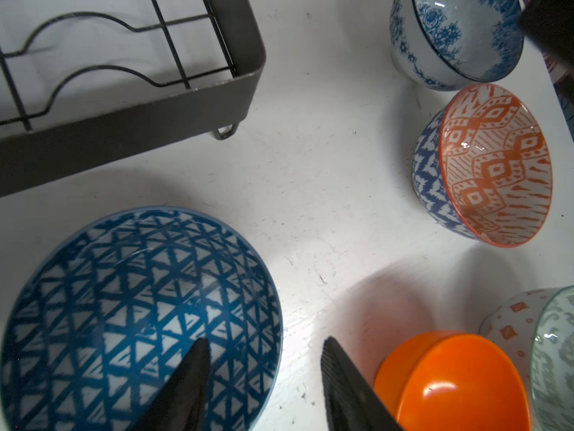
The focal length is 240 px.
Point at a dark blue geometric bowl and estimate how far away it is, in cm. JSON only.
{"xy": [156, 279], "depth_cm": 15.2}
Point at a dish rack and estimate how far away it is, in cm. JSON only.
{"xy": [32, 150], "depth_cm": 9.7}
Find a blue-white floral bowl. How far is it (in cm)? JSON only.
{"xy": [457, 41], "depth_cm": 23.5}
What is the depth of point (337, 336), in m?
0.193
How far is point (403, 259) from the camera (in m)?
0.216
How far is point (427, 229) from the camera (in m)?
0.226
